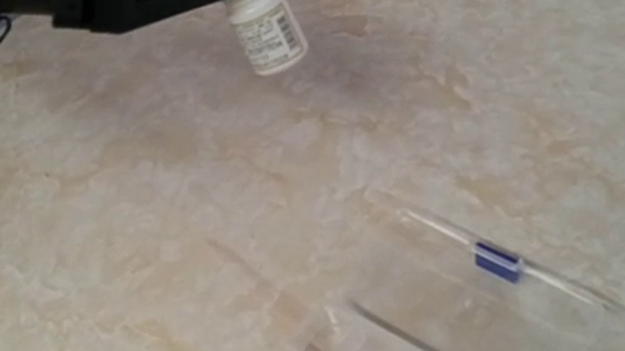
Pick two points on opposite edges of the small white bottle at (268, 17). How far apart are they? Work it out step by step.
Real span ≈ 3.2 cm
Edges: (237, 33), (289, 7)
Apparent span = √((289 - 237)² + (33 - 7)²) = 58 px
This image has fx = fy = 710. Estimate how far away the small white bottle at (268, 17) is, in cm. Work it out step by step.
Distance from the camera = focal length · real span / apparent span = 710 · 3.2 / 58 = 39.2 cm
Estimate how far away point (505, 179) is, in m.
0.416
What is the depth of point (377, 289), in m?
0.382
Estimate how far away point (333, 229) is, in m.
0.420
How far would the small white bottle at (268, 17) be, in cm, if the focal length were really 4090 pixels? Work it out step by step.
Distance from the camera = focal length · real span / apparent span = 4090 · 3.2 / 58 = 225.7 cm
